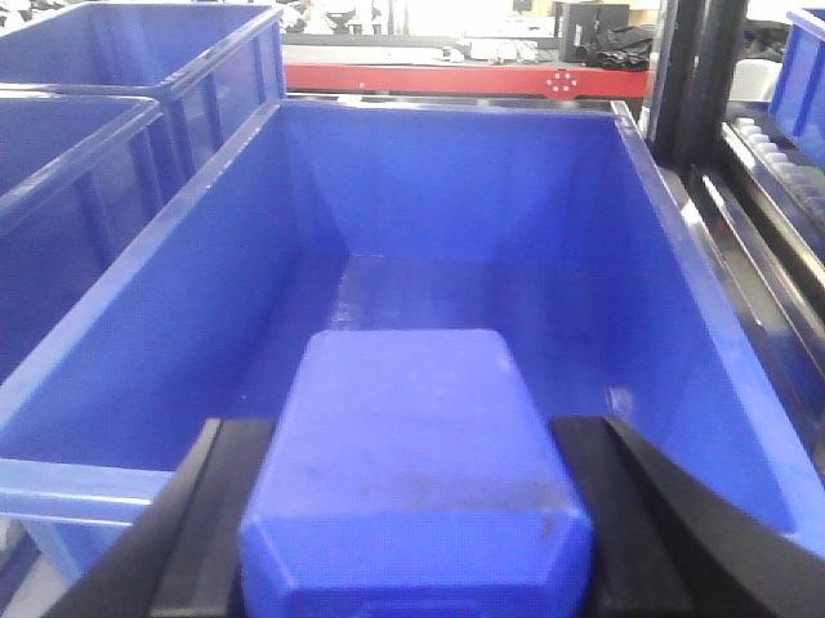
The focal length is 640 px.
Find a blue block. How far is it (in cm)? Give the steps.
Position in the image: (417, 495)
Endpoints: (261, 473), (566, 473)
Apparent size = 566 - 261 = 305 px
Real size ≈ 3.7 cm
Distance = focal length · real size / apparent size = 640 · 3.7 / 305 = 7.8 cm
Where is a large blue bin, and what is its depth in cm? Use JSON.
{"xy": [531, 225], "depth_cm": 68.9}
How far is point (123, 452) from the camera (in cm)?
37.2
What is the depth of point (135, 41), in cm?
107.9
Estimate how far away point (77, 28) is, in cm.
102.0
